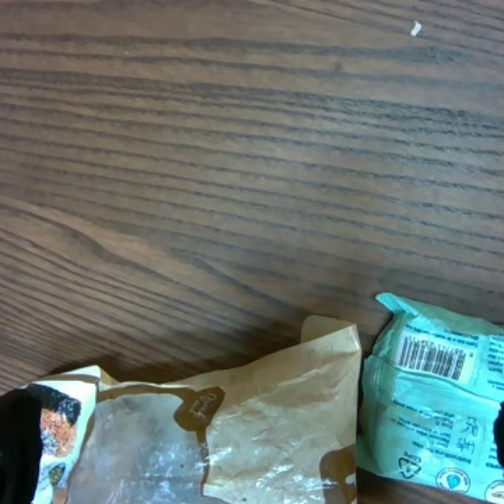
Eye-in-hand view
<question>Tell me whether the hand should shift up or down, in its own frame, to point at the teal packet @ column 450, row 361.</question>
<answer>down</answer>
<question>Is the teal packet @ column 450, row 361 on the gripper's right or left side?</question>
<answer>right</answer>
